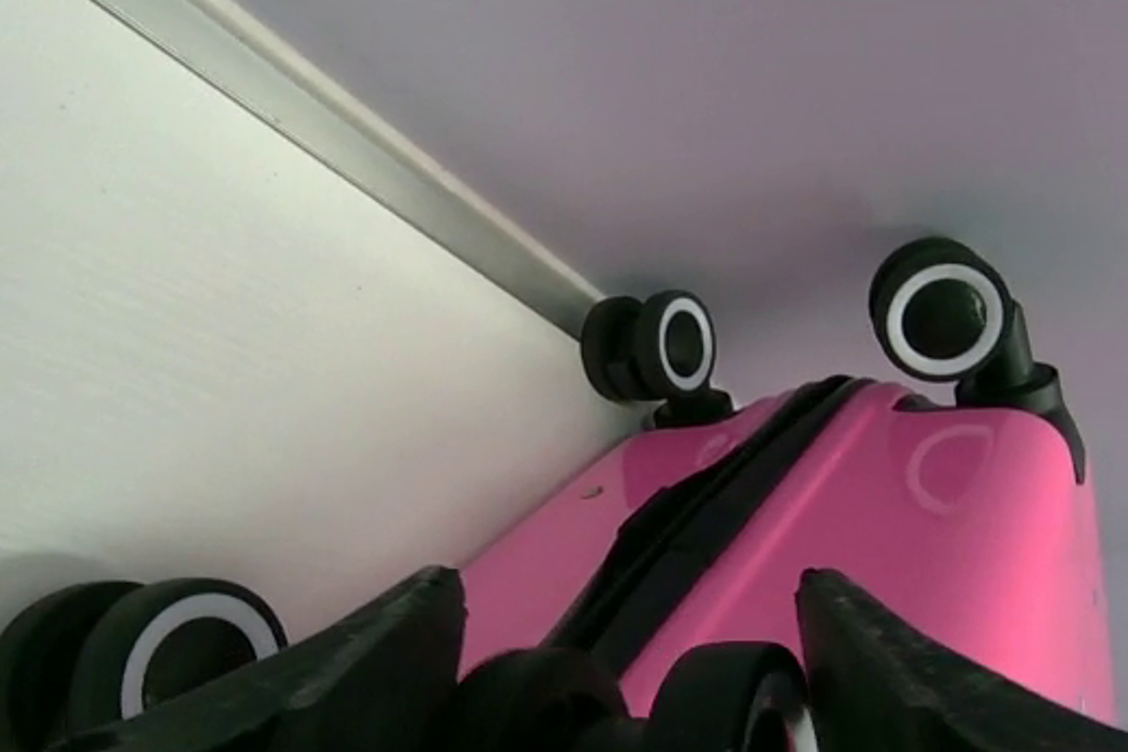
If a spotlight sweeping sideways lit the black caster wheel @ (941, 304) first and then the twin caster wheel @ (99, 652), which way was it moving, left or right?
left
If the picture were reflected across its vertical centre line, is the twin caster wheel @ (99, 652) then to the right or left of the black caster wheel @ (941, 304)?
right
